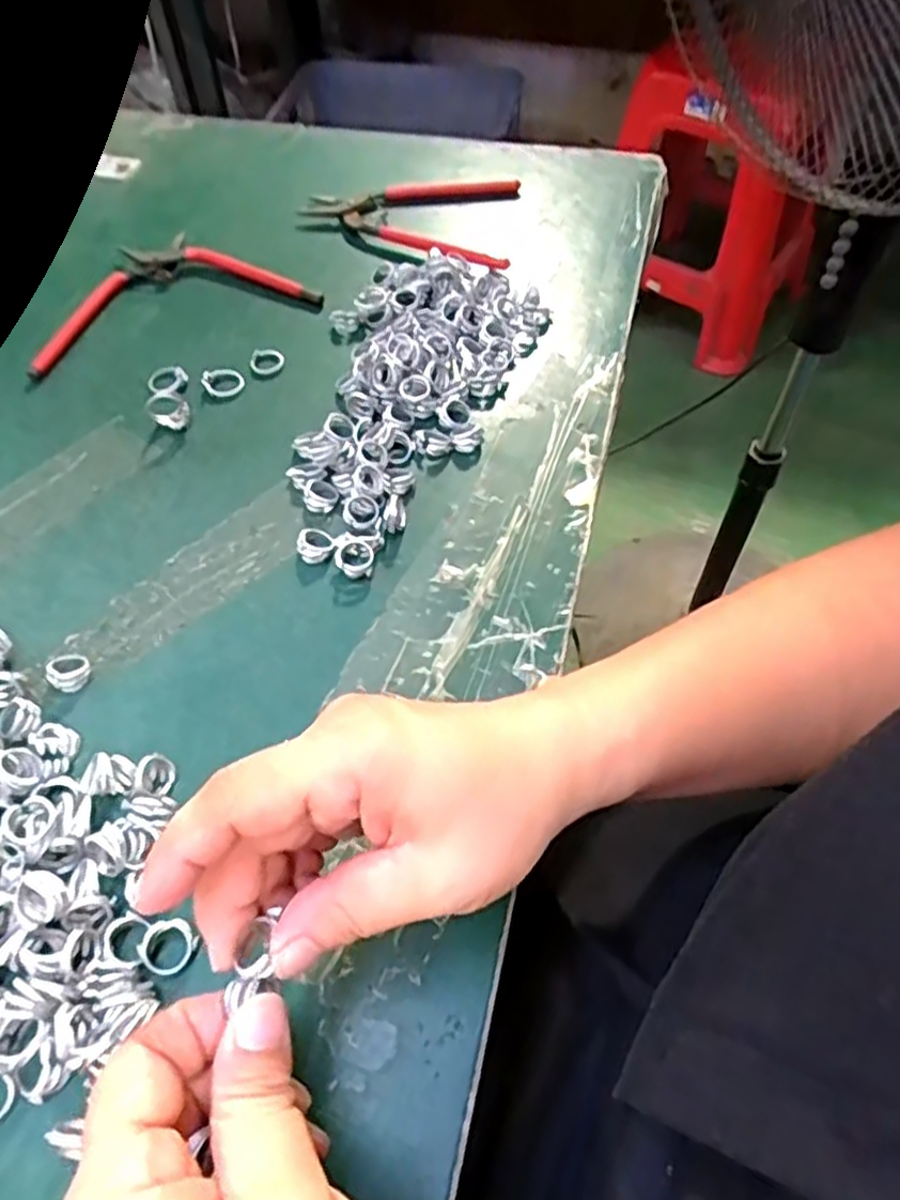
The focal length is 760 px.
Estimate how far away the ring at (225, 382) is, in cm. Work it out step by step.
Edge pixels: (200, 382), (245, 382)
True span across the view ≈ 2.6 cm
Span in the image = 245 - 200 = 45 px
Distance = focal length * true span / span in the image = 760 * 2.6 / 45 = 43.9 cm
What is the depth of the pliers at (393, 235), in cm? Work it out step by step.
Edge pixels: (300, 213), (520, 183)
True span across the view ≈ 15.0 cm
Span in the image = sqrt((520 - 300)^2 + (213 - 183)^2) = 222 px
Distance = focal length * true span / span in the image = 760 * 15.0 / 222 = 51.4 cm
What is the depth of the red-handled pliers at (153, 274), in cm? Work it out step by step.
Edge pixels: (29, 368), (322, 294)
True span across the view ≈ 19.3 cm
Span in the image = sqrt((322 - 29)^2 + (368 - 294)^2) = 302 px
Distance = focal length * true span / span in the image = 760 * 19.3 / 302 = 48.6 cm
